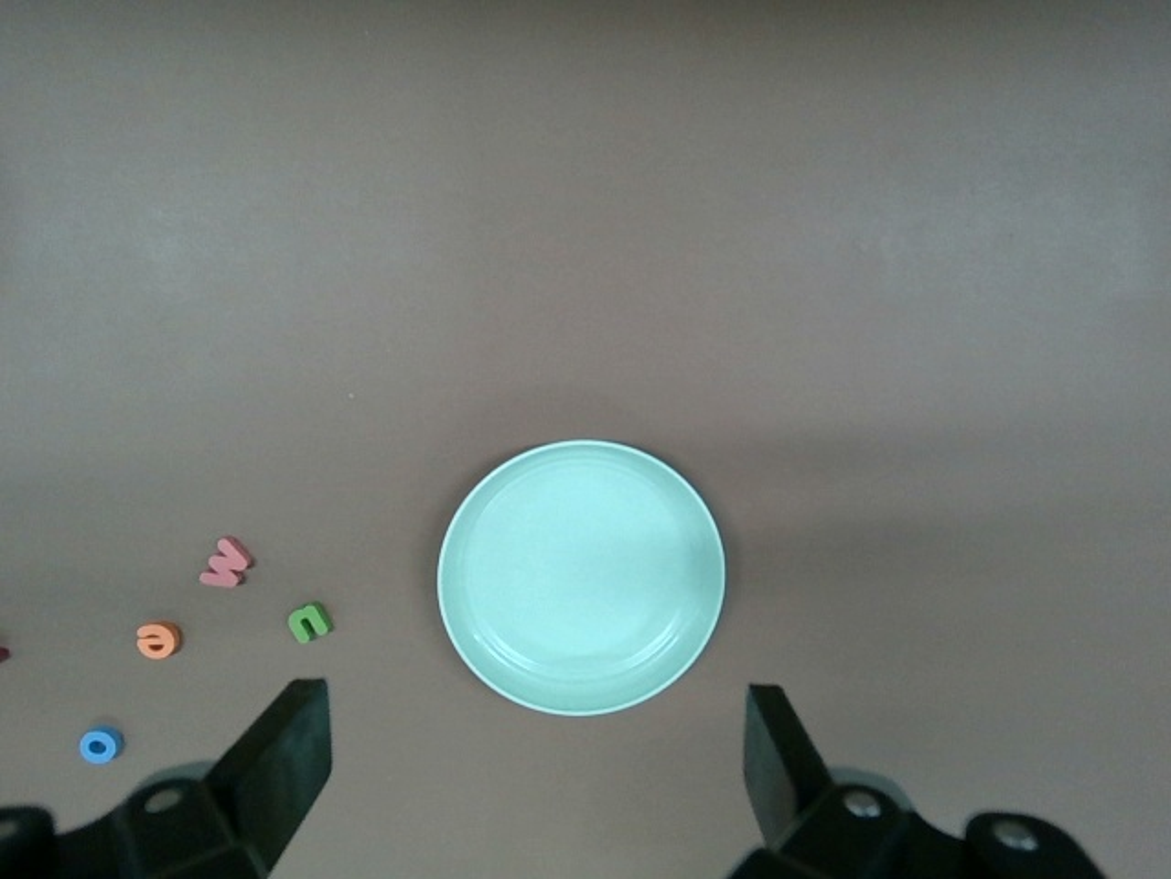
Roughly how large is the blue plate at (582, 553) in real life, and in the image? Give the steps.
Real span ≈ 19.7 cm
Opposite edges: (440, 578), (723, 578)
Span in pixels = 723 − 440 = 283 px
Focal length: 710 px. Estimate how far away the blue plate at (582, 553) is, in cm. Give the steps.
Distance from the camera = focal length × real span / span in pixels = 710 × 19.7 / 283 = 49.4 cm
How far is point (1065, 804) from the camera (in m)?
0.571
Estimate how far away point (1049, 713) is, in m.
0.557
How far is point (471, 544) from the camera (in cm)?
49.6
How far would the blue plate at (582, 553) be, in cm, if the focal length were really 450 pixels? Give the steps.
Distance from the camera = focal length × real span / span in pixels = 450 × 19.7 / 283 = 31.3 cm
